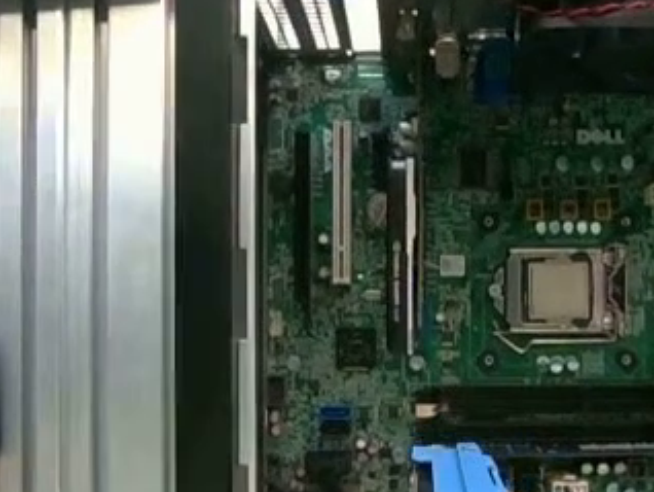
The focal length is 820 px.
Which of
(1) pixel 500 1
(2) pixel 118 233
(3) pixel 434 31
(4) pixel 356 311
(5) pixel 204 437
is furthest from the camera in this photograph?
(2) pixel 118 233

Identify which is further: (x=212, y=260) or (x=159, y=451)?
(x=159, y=451)

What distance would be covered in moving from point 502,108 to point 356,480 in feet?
0.705

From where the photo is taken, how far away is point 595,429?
1.354ft

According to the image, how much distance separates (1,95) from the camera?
483mm

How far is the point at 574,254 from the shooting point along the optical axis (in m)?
0.424

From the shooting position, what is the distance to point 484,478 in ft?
0.637

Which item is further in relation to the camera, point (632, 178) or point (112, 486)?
point (112, 486)

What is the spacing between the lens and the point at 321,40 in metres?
0.424

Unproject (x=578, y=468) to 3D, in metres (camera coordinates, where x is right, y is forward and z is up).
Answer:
(0.133, 0.412, -0.118)

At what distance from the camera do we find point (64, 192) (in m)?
0.474

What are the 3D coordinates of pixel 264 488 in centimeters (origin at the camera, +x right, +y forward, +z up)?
(-3.2, 41.4, -12.4)

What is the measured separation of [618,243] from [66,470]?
327mm

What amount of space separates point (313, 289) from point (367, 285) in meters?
0.029

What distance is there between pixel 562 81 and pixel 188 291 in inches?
7.72

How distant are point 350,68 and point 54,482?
0.280 meters

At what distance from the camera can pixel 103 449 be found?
0.460 m

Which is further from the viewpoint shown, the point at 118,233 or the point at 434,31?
the point at 118,233

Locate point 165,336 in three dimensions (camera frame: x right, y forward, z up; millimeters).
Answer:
(-88, 461, -51)

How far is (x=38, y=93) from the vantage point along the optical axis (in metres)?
0.481

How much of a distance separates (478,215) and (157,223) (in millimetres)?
178

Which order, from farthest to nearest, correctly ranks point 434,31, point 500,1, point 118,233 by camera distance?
1. point 118,233
2. point 434,31
3. point 500,1

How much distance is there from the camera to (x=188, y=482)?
282 mm
